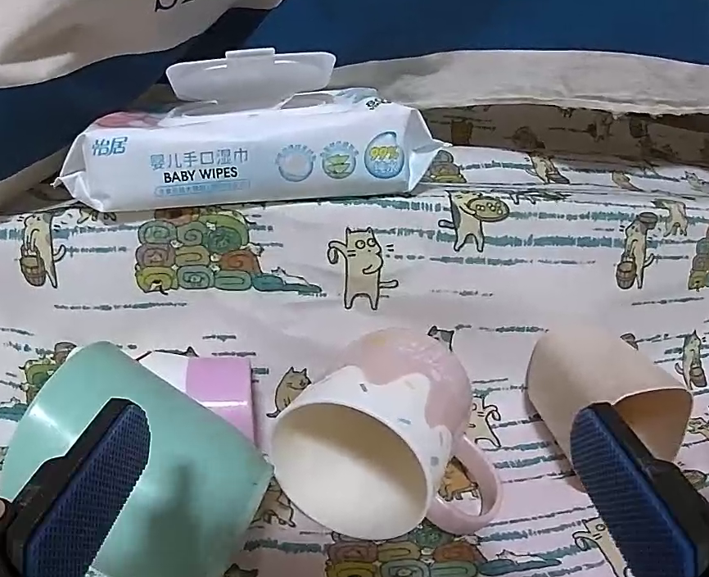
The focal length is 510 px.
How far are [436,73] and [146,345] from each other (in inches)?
11.22

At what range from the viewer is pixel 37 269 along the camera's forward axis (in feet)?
0.873

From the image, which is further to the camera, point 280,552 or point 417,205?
point 417,205

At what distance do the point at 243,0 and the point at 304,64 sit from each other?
86mm

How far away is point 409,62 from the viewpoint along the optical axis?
0.346m

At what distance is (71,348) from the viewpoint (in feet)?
0.946

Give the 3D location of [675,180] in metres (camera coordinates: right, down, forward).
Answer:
(0.312, -0.100, 0.408)

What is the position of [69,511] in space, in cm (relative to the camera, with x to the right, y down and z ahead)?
(-5.1, 4.1, 7.4)

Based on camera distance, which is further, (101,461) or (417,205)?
(417,205)

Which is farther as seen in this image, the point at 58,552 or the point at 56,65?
the point at 56,65

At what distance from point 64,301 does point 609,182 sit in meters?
0.426

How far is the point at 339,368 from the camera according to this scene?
24.0cm

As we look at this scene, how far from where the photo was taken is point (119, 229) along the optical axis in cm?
26.9

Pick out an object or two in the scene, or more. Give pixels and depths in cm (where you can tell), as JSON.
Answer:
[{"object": "beige cup", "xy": [606, 389], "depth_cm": 24.6}, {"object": "pink-and-white mug", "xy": [383, 435]}, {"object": "mint cup", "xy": [190, 489], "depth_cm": 16.0}]

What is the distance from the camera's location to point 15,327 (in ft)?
0.913

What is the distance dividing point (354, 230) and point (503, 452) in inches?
6.61

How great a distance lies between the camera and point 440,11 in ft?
1.053

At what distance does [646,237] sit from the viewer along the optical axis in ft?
1.045
